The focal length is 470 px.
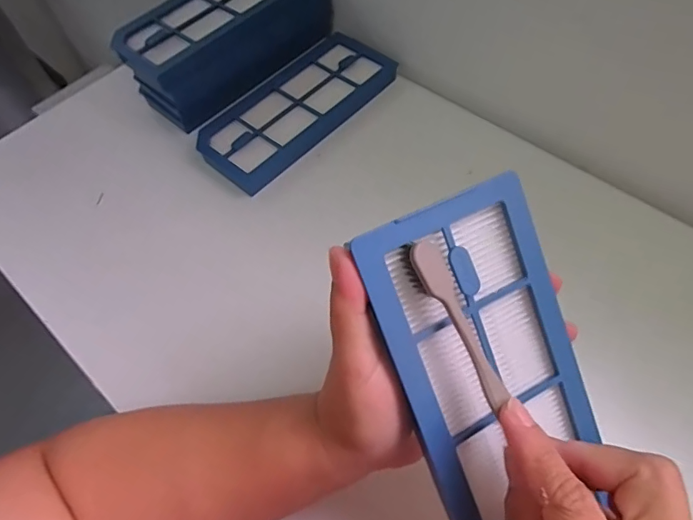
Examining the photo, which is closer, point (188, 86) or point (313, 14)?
point (188, 86)

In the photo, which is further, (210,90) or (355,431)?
(210,90)

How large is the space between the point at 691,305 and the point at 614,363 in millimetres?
103

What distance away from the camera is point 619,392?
0.537 meters

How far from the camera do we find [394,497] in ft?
0.946

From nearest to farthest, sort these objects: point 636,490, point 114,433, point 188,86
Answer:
point 636,490 < point 114,433 < point 188,86

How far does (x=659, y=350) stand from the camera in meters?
0.512

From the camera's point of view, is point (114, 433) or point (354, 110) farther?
point (354, 110)

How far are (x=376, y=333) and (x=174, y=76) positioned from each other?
32.8cm

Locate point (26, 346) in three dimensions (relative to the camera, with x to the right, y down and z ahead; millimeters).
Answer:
(-1068, 289, 1580)

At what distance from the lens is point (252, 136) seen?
436mm

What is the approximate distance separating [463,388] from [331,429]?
0.210 feet

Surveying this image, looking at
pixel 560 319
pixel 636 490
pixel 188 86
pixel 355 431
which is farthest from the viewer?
pixel 188 86

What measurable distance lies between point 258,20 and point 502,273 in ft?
1.179

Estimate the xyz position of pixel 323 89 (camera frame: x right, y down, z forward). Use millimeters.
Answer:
(-23, -168, 468)

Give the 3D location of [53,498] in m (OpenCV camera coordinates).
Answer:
(-0.151, 0.123, 0.245)

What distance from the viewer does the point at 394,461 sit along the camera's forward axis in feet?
0.754

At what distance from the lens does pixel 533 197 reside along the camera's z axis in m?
0.585

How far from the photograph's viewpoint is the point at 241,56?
0.455m

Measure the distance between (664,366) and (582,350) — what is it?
0.278 feet

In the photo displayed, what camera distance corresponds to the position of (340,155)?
0.455 meters

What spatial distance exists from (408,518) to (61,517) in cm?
18.8

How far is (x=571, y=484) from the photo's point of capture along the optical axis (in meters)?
0.174
